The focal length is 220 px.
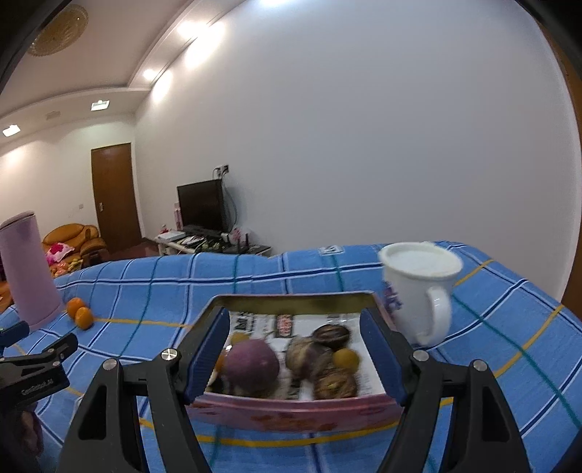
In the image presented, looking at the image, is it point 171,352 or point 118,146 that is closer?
point 171,352

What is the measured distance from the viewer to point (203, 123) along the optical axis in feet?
5.858

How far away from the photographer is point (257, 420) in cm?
13.2

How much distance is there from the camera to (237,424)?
0.451ft

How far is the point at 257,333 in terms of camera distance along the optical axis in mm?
260

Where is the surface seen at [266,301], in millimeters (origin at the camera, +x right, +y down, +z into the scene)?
(-34, 63, 273)

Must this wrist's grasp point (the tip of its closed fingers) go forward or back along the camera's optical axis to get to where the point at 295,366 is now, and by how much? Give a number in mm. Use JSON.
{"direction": "forward", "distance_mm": 52}

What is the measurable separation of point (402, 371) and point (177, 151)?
9.283 ft

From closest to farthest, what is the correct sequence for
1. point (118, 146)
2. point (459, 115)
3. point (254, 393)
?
point (254, 393) < point (459, 115) < point (118, 146)

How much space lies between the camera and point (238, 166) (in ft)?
5.425

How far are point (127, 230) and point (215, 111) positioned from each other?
3.271m

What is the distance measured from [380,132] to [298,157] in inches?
21.31

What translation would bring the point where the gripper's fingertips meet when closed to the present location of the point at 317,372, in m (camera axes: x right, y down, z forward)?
(0.020, 0.071, 0.047)

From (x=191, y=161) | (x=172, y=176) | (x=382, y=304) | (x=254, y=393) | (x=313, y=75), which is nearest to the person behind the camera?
(x=254, y=393)

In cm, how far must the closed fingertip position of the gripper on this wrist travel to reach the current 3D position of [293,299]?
14.1

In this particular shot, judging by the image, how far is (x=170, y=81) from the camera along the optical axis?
200.4 centimetres

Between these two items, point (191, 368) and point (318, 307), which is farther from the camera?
point (318, 307)

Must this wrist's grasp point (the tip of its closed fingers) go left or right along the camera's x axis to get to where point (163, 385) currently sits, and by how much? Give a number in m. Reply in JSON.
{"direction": "left", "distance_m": 0.044}

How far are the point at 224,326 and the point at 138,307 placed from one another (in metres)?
0.296

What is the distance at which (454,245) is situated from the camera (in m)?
0.339

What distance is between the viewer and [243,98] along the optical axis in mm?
1420

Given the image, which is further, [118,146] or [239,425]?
[118,146]

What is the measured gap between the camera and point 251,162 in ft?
5.120

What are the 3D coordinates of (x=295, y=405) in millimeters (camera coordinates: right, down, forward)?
(2, 103, 124)

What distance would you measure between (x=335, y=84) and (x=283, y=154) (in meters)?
0.576

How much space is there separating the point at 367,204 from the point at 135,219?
14.211 feet

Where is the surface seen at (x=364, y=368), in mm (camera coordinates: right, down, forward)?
(71, 118, 195)
